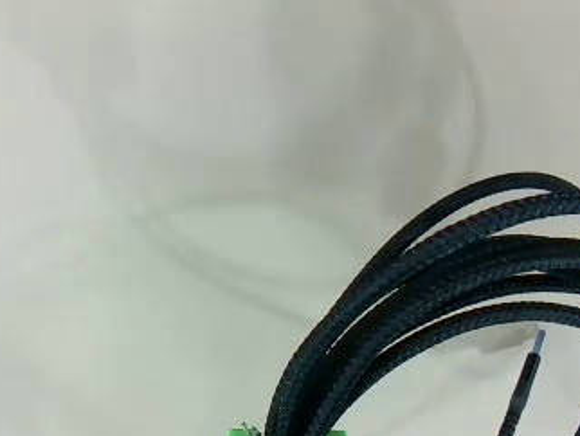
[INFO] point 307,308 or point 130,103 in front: point 130,103
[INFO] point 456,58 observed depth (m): 0.225
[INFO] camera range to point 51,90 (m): 0.220
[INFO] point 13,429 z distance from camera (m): 0.275
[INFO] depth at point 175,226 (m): 0.243
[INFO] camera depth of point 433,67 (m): 0.226
